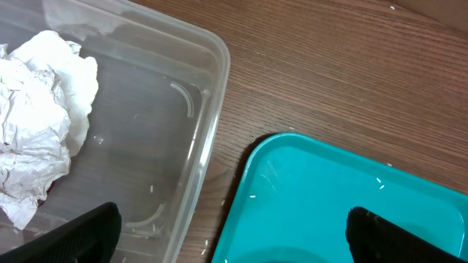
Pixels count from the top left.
(1) How far off is the white tissue @ (47, 77) from the hand's fingertips, in millimeters?
Solution: The gap is 188 mm.
(2) Suppose you drive the end effector forward by 350 mm. Would you still come up short of the teal tray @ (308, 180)? (Y/N)
Solution: N
(3) In this picture, the teal tray is left of the gripper or right?
Solution: right
